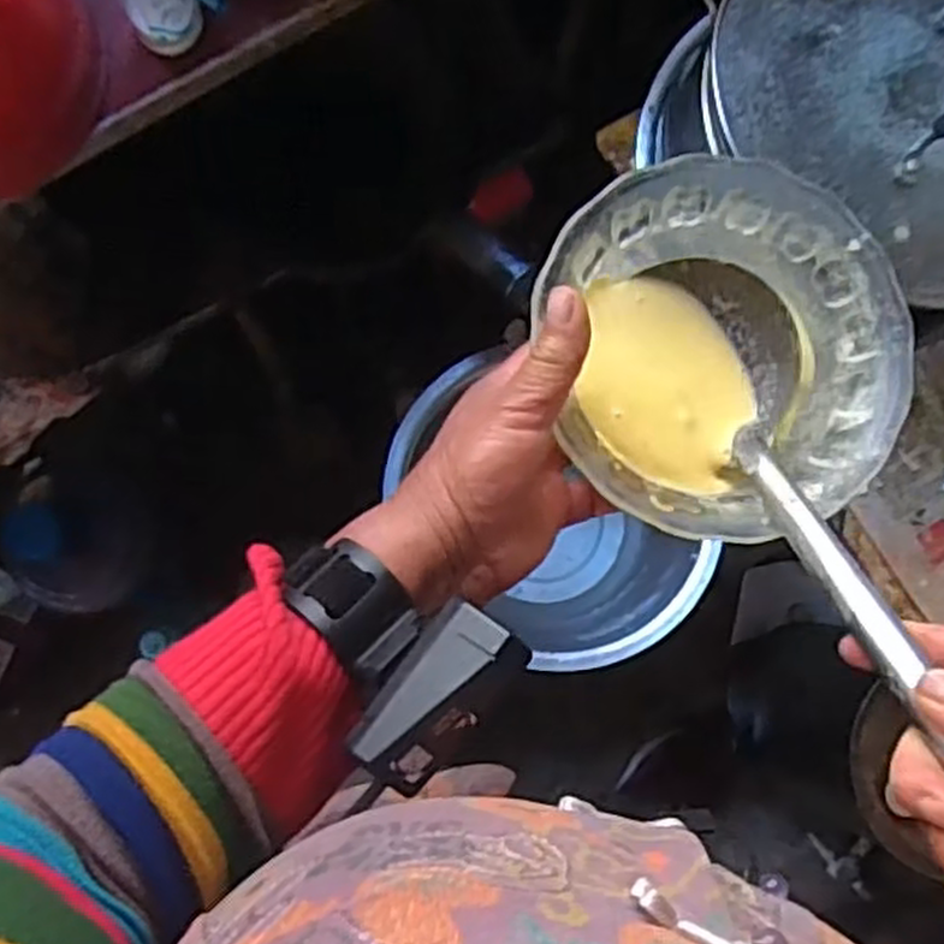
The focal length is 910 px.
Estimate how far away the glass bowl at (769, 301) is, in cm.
40.5
